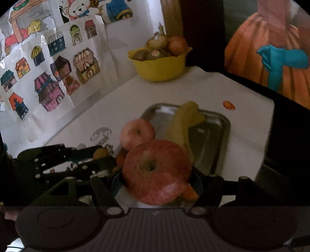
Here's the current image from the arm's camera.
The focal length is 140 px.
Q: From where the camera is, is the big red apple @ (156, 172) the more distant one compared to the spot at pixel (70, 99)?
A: no
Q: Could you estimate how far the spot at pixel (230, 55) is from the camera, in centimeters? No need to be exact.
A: 58 centimeters
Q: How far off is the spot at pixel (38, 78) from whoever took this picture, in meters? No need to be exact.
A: 0.26 meters
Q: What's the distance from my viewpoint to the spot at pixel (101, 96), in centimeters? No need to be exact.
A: 46 centimeters
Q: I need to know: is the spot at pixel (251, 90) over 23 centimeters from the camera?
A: yes
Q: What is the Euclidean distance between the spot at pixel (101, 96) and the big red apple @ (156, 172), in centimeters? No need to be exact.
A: 44 centimeters
